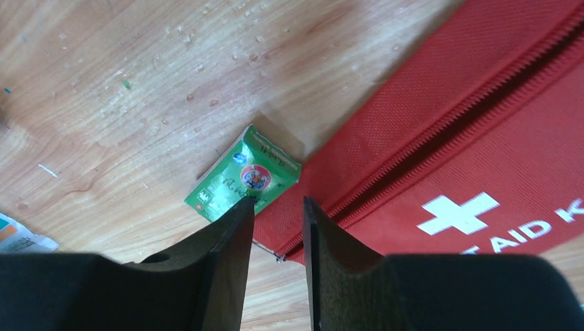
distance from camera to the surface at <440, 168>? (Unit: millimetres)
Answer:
125mm
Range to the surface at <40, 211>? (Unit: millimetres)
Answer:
206mm
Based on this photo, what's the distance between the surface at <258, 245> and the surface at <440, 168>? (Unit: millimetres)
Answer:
126mm
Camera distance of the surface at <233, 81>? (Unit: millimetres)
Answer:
136mm
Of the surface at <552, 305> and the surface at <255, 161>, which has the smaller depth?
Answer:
the surface at <552, 305>
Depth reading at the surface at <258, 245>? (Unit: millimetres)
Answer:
202mm
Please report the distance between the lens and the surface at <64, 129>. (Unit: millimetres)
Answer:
162mm
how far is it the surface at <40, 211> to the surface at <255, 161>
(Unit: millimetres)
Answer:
176mm
